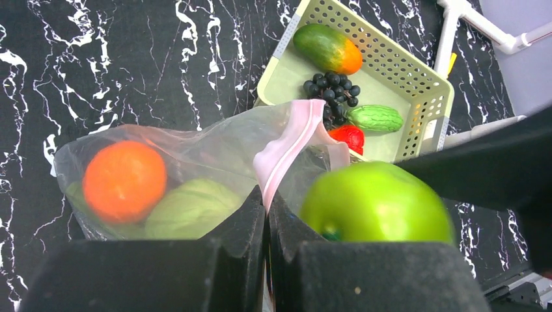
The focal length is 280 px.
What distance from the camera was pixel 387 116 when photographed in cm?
45.4

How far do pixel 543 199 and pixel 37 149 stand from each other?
46.3 cm

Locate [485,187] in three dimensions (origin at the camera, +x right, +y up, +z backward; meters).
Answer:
(0.119, -0.016, -0.155)

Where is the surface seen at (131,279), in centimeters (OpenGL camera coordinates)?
(-1.5, -1.3, -3.1)

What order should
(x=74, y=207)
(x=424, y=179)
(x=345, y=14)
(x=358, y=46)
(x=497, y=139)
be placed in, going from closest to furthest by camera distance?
(x=497, y=139), (x=424, y=179), (x=74, y=207), (x=345, y=14), (x=358, y=46)

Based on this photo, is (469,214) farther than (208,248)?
Yes

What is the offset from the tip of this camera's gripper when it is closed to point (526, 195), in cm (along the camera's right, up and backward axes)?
(14.2, -0.2, -0.2)

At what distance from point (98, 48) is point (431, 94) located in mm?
530

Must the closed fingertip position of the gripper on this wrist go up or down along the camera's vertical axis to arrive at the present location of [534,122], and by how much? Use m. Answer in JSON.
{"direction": "up", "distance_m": 0.035}

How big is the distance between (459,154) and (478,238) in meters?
0.526

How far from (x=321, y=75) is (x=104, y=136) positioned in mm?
324

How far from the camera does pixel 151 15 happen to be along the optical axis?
40.4cm

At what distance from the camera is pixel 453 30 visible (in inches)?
23.15

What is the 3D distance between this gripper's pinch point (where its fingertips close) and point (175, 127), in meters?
0.277

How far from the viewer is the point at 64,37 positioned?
1.183ft

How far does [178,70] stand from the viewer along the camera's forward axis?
0.403m

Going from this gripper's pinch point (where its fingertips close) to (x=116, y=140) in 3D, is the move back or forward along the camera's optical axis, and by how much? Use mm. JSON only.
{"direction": "forward", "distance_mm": 200}

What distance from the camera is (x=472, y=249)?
533 millimetres

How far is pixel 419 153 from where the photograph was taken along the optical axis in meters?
0.453

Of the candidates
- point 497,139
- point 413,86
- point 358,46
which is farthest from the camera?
point 413,86

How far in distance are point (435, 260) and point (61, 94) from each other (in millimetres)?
433

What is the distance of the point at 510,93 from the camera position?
0.661m

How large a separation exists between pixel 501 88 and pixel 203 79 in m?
0.684

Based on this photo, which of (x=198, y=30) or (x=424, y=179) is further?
(x=198, y=30)

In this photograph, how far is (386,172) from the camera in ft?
0.444

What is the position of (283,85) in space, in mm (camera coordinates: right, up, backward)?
(20, 118, -453)
